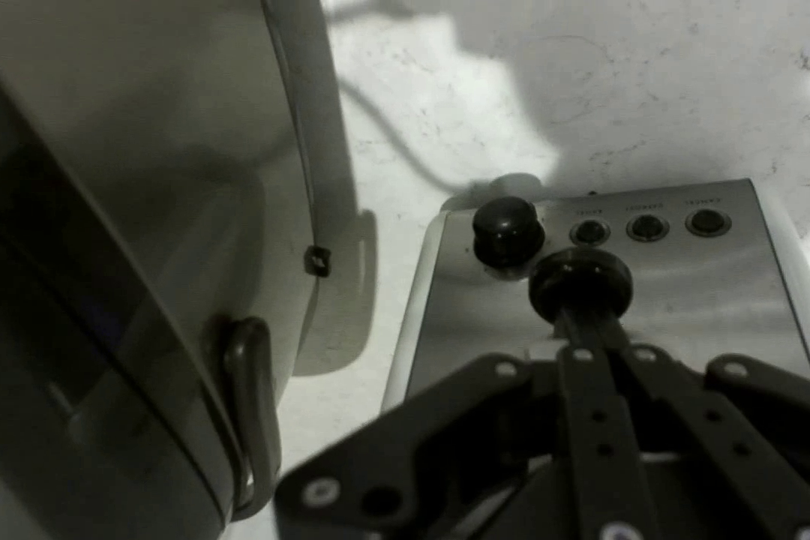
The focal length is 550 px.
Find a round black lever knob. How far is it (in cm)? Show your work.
Location: (580, 275)
Opposite edges: (528, 288), (633, 279)
Size in the image = √((633 - 528)² + (288 - 279)²) = 105 px
Actual size ≈ 3.2 cm
Depth = focal length × actual size / size in the image = 550 × 3.2 / 105 = 16.8 cm
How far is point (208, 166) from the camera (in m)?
0.153
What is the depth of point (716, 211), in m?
0.212
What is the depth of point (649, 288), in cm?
19.5
